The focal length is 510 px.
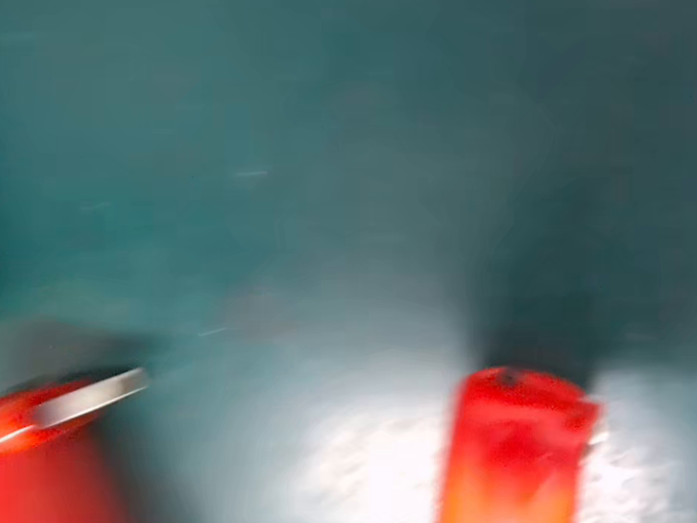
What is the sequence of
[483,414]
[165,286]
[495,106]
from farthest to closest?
[165,286]
[495,106]
[483,414]

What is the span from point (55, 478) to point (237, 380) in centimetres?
5.1

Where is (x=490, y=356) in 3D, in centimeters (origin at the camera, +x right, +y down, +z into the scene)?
(4.1, 2.5, 14.0)

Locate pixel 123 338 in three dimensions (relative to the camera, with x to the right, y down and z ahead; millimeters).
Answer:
(-64, 23, 182)

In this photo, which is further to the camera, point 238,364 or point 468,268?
point 238,364

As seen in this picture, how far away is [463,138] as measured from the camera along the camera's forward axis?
13.8cm

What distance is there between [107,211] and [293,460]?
0.09 meters

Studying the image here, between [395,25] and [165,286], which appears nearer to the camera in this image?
[395,25]

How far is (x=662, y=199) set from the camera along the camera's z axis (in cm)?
11.9

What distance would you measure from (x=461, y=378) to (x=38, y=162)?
137mm

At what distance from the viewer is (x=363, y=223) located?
0.493ft

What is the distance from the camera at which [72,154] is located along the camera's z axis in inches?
7.11

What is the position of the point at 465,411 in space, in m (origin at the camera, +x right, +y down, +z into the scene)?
(0.028, 0.033, 0.116)

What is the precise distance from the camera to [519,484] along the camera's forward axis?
0.10m

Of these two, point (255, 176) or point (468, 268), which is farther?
point (255, 176)

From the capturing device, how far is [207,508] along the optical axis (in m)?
0.18

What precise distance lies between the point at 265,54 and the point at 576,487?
13.4cm

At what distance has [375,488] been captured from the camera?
157 mm

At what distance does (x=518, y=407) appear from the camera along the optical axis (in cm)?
10.7

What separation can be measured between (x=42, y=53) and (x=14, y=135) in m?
0.02

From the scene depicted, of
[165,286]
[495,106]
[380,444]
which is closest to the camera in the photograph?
[495,106]

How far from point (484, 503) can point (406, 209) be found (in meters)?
0.08

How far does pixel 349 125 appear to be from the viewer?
0.489ft
